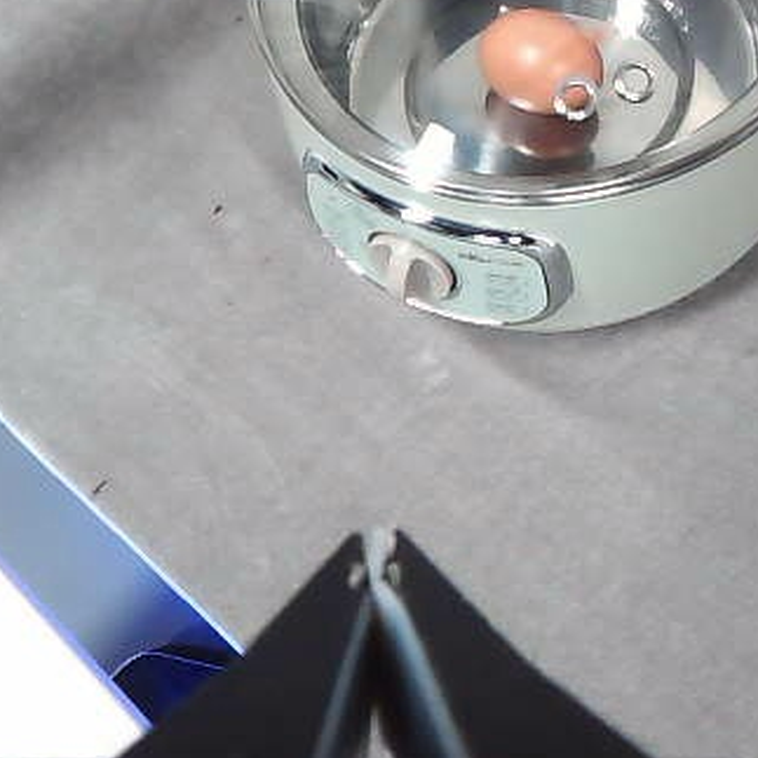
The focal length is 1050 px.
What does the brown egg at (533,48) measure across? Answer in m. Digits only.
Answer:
0.055
